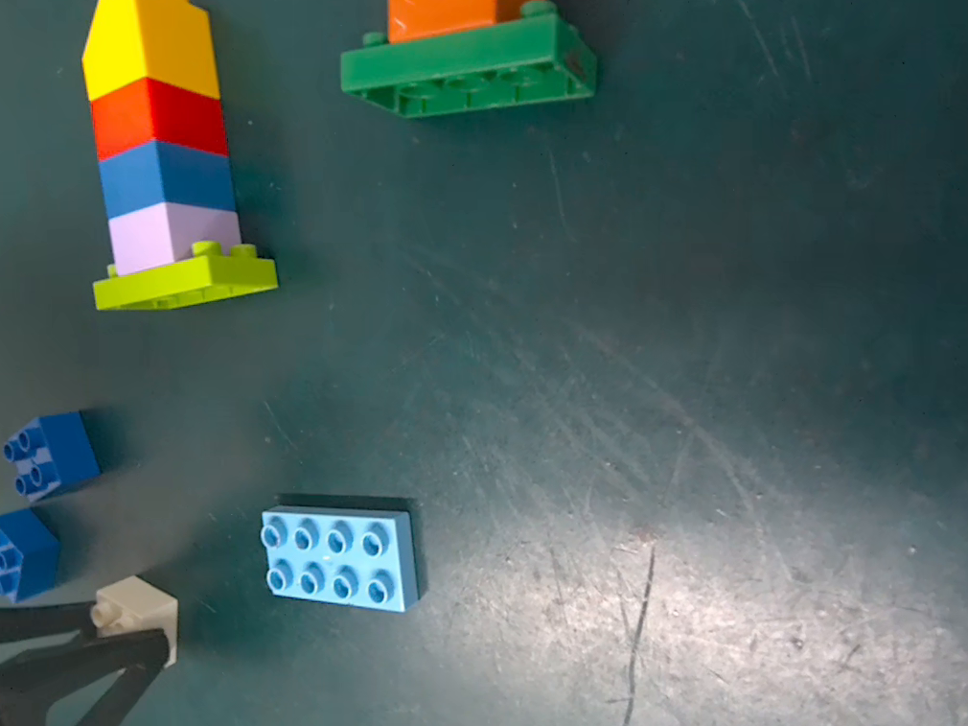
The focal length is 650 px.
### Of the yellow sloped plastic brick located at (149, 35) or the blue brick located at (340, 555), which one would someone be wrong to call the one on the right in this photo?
the yellow sloped plastic brick

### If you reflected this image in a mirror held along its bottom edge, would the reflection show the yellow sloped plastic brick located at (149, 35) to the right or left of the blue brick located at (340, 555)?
left

